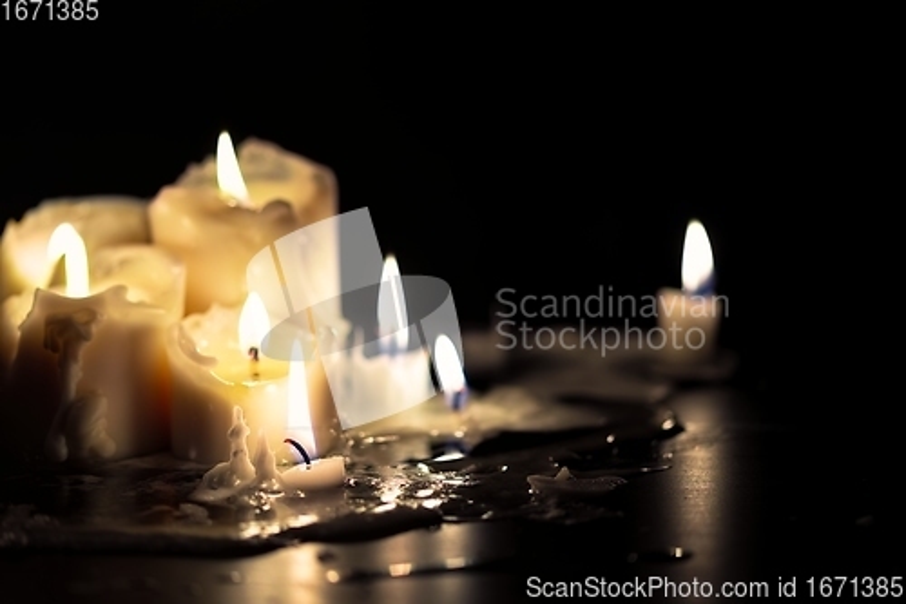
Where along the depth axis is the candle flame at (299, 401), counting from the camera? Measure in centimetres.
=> ~85.1 centimetres.
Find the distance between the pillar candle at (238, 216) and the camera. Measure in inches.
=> ~35.9 inches.
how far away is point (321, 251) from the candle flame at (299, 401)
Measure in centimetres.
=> ~10.3 centimetres.
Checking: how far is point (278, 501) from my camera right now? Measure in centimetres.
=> ~81.8 centimetres.
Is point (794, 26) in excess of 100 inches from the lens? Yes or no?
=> No.
